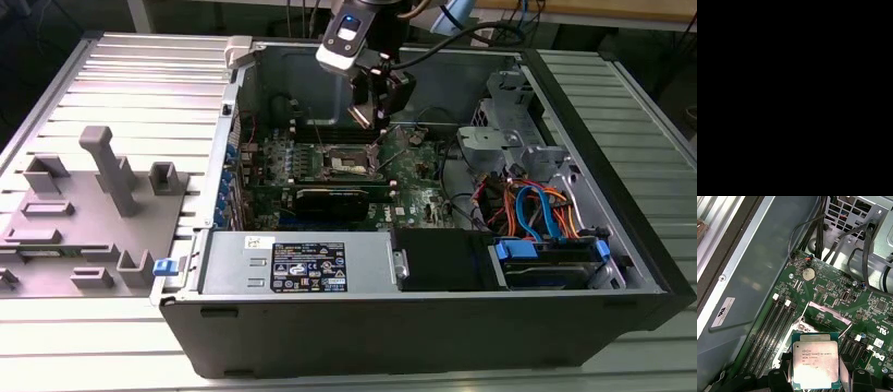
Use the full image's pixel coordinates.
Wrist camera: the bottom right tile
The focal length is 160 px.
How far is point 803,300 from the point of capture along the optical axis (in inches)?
10.04

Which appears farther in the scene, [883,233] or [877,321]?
[877,321]

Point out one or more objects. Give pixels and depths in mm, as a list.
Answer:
- shiny cpu cover (828, 310): 249 mm

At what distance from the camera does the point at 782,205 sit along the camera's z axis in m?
0.155

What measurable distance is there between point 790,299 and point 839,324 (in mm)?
86

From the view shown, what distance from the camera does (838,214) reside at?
0.231 m

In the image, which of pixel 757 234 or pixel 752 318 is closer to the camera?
pixel 757 234

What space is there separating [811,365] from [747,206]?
0.458 ft

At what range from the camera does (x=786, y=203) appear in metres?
0.161

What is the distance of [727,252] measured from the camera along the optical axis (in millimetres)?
114

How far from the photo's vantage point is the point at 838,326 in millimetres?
247

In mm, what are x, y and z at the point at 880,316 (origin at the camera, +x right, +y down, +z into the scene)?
(134, 35, 242)

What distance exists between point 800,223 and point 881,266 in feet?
0.488

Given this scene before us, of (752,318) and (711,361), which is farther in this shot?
(752,318)

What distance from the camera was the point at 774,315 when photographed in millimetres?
255

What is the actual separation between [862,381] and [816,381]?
0.210ft

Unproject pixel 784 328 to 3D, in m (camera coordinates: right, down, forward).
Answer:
(-0.015, 0.053, 0.253)

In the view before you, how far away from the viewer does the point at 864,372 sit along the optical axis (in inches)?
4.07
